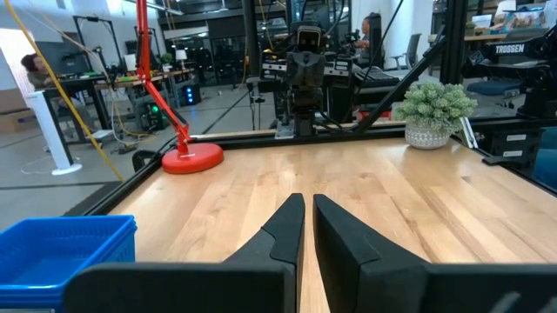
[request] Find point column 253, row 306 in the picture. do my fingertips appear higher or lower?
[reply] Higher.
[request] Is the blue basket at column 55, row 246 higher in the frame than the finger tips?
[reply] No.
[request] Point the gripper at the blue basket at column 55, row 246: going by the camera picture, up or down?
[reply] Down.
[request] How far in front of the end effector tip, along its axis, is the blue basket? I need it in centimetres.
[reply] Approximately 19.5 centimeters.
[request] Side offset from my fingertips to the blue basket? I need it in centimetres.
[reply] Left 29.4 centimeters.
